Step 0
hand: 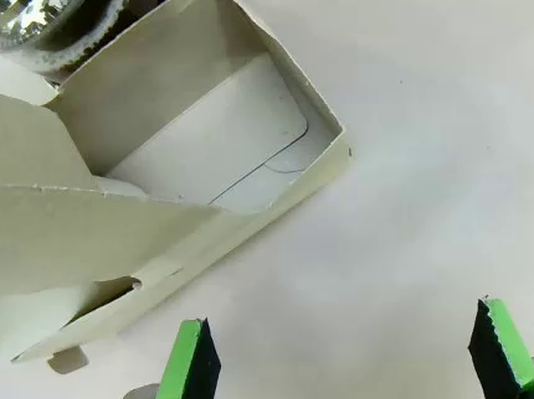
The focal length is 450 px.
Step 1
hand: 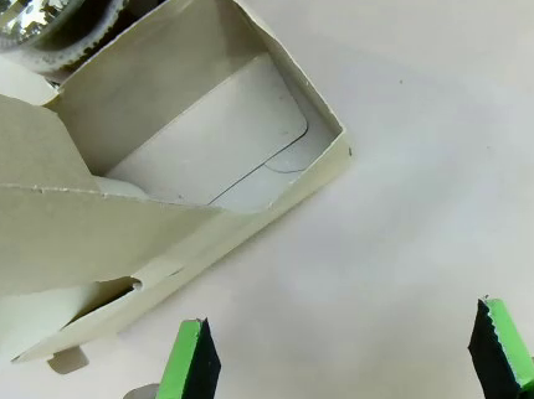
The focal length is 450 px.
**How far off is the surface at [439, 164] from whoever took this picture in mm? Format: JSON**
{"answer_mm": 226}

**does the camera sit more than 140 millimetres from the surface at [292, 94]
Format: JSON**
{"answer": true}

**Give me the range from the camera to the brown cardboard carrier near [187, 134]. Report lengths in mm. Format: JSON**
{"answer_mm": 262}

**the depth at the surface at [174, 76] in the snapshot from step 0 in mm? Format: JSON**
{"answer_mm": 226}

